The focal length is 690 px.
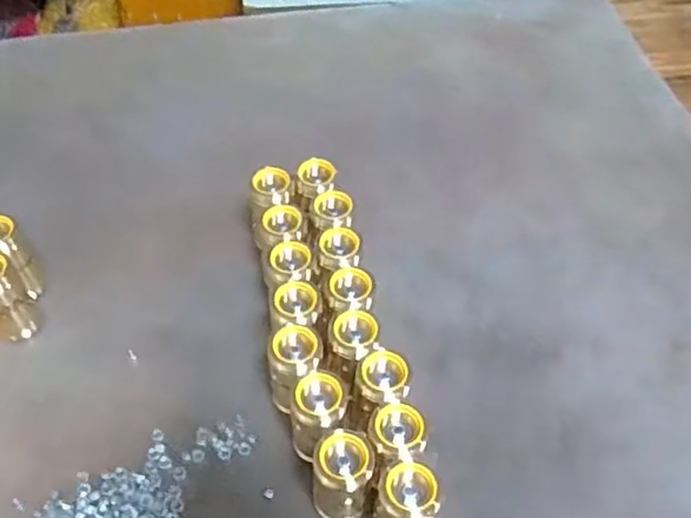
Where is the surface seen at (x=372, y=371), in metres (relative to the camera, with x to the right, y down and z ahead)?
(0.015, 0.064, 0.385)

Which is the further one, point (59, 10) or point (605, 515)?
point (59, 10)

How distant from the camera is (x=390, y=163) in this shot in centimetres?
55.4

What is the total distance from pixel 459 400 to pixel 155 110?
344 mm

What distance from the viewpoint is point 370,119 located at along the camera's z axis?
1.911 feet

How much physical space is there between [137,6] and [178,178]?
875 millimetres

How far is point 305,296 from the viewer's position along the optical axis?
41.3cm

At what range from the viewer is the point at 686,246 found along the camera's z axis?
1.683 feet

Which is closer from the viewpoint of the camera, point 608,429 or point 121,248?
point 608,429

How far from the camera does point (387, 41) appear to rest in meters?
0.654

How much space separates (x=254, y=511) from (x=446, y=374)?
15.4 cm

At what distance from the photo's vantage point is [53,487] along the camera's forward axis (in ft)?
1.268

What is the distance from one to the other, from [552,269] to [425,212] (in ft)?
0.332

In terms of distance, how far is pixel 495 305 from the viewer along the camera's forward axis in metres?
0.489

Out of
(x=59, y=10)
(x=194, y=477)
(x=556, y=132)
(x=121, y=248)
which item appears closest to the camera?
(x=194, y=477)

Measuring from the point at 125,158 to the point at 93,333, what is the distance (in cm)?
16.3

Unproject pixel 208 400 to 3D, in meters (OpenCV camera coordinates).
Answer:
(-0.090, 0.093, 0.438)

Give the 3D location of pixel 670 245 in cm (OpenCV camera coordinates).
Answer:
(23.4, -0.9, 51.5)

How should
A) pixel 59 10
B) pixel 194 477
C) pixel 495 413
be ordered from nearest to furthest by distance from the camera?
1. pixel 194 477
2. pixel 495 413
3. pixel 59 10

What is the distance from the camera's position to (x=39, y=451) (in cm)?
40.0

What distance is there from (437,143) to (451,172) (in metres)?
0.032

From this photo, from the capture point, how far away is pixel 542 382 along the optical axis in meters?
0.451

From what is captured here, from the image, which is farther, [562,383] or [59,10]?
[59,10]
